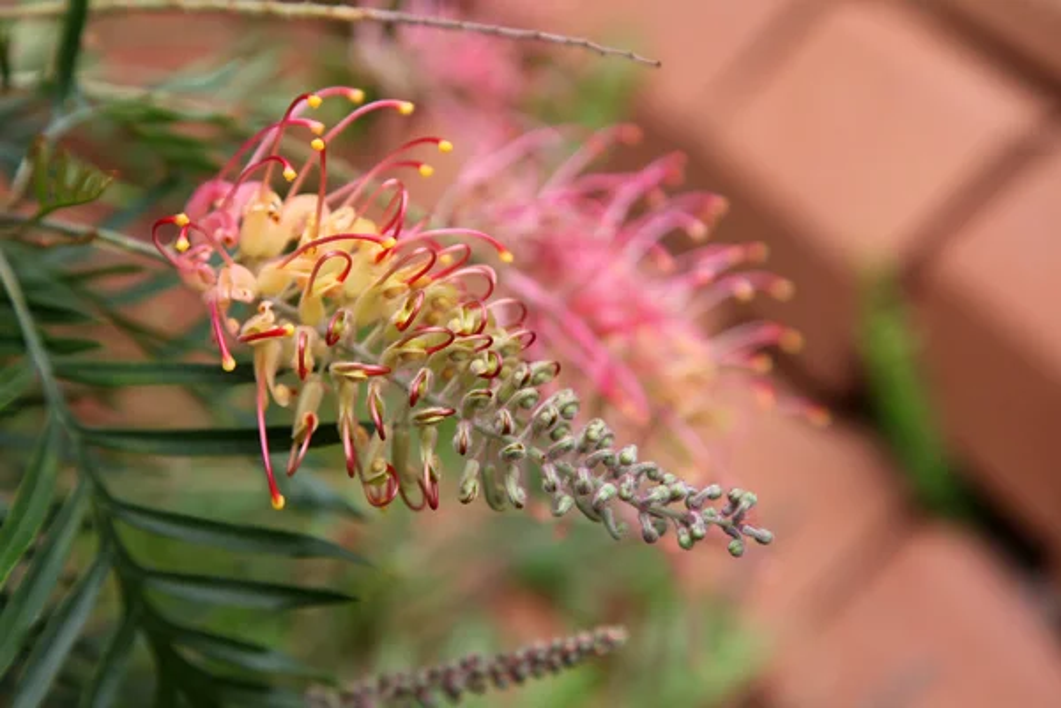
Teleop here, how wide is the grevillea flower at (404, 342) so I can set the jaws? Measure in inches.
2.4 in.
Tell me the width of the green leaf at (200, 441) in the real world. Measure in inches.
0.2 in.
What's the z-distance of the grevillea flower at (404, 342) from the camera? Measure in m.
0.261 m.
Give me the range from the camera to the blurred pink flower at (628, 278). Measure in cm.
37.8 cm.
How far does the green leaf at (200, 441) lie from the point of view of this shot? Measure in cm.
28.3 cm.
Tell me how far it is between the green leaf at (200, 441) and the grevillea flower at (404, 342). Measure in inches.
1.9 in.
